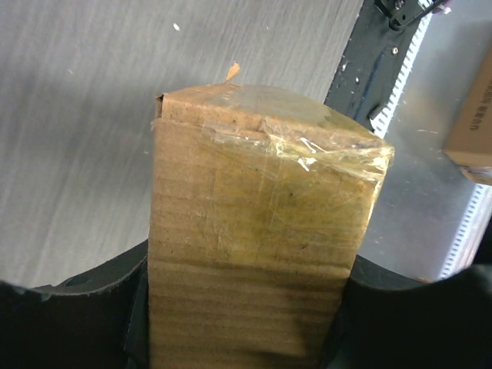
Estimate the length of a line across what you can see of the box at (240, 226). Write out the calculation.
Physical span: about 5.4 cm
Edges: (151, 224), (364, 231)
Span in pixels = sqrt((364 - 151)^2 + (231 - 224)^2) = 213 px
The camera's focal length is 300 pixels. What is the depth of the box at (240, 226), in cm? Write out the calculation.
Depth = focal length * physical span / span in pixels = 300 * 5.4 / 213 = 7.6 cm
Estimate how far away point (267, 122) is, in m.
0.068
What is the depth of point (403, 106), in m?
0.444
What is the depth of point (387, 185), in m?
0.466
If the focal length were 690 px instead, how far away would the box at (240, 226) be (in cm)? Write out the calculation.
Depth = focal length * physical span / span in pixels = 690 * 5.4 / 213 = 17.5 cm
